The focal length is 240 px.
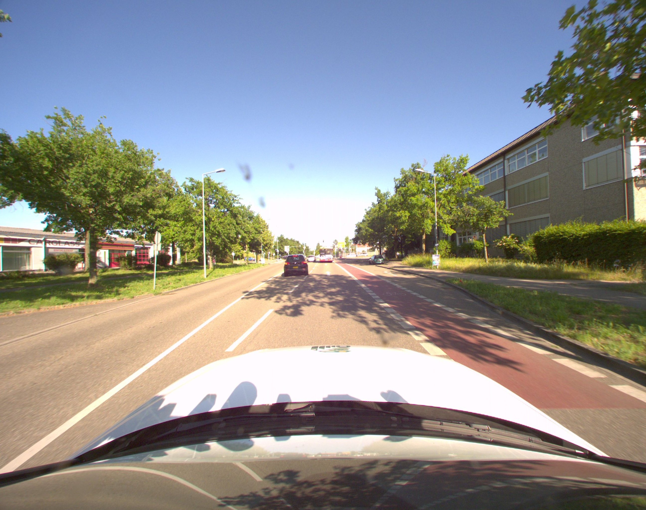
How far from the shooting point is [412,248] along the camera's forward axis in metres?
46.2

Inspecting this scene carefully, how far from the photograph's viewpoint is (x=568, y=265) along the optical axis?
41.1 feet

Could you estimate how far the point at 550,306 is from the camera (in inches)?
233

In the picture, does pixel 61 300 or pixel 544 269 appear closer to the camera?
pixel 61 300

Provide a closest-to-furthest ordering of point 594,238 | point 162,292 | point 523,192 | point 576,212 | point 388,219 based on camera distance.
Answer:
point 162,292
point 594,238
point 576,212
point 523,192
point 388,219

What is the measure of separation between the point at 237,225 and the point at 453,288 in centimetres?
2321

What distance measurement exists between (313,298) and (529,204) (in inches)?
1044

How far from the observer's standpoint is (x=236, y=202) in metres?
26.7

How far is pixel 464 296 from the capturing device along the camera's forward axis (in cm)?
876

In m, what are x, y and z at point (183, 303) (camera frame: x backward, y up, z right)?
(-8.90, -1.81, -5.30)

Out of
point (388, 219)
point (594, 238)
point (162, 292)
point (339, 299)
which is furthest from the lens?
point (388, 219)

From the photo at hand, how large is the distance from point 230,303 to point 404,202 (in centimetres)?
2692

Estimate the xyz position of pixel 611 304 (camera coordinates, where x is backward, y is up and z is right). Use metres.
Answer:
(-5.77, -1.21, 6.77)

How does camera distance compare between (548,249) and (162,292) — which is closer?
(162,292)

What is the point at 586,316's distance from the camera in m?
5.08

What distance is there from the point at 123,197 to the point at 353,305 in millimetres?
13117

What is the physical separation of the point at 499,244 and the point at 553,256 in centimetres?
758

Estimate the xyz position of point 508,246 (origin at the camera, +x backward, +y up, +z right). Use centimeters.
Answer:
(-2350, 72, 1761)

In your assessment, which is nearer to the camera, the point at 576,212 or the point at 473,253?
the point at 576,212

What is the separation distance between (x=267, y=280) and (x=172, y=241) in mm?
11953

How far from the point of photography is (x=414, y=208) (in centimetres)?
2601

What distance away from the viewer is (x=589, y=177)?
735 inches

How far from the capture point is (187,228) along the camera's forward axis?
71.9 ft
